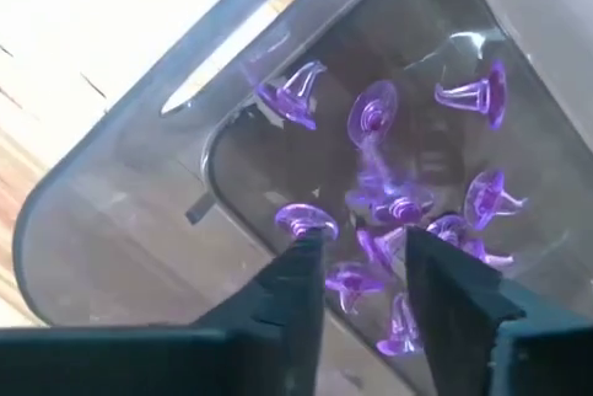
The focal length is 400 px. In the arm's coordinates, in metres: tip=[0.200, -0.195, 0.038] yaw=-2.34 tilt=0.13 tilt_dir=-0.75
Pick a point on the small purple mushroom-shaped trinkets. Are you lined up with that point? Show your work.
Small purple mushroom-shaped trinkets: pixel (399, 210)
Spot straight below the gripper: (360, 193)
Error right in the image ≈ 0.016 m
Error up in the image ≈ -0.007 m
Image right, in the arm's axes = (cos(yaw), sin(yaw)) = (cos(-2.34), sin(-2.34)) = (-0.696, -0.718)
Image up, in the arm's axes = (-sin(yaw), cos(yaw)) = (0.718, -0.696)
Move = error right · image right + error up · image up = 0.016 · (-0.696, -0.718) + (-0.007) · (0.718, -0.696) = (-0.016, -0.007) m
New position = tip + move = (0.200, -0.195) + (-0.016, -0.007) = (0.184, -0.202) m
Distance to move = √((-0.016)² + (-0.007)²) = 0.017 m
Lined up (within 0.02 m)? 0.017 < 0.02, so yes
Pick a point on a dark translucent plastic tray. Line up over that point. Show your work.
Dark translucent plastic tray: pixel (340, 215)
Spot straight below the gripper: (360, 193)
Error right in the image ≈ -0.007 m
Error up in the image ≈ -0.010 m
Image right, in the arm's axes = (cos(yaw), sin(yaw)) = (cos(-2.34), sin(-2.34)) = (-0.696, -0.718)
Image up, in the arm's axes = (-sin(yaw), cos(yaw)) = (0.718, -0.696)
Move = error right · image right + error up · image up = -0.007 · (-0.696, -0.718) + (-0.010) · (0.718, -0.696) = (-0.002, 0.012) m
New position = tip + move = (0.200, -0.195) + (-0.002, 0.012) = (0.198, -0.183) m
Distance to move = √((-0.002)² + 0.012²) = 0.012 m
Lined up already (within 0.02 m)? 0.012 < 0.02, so yes
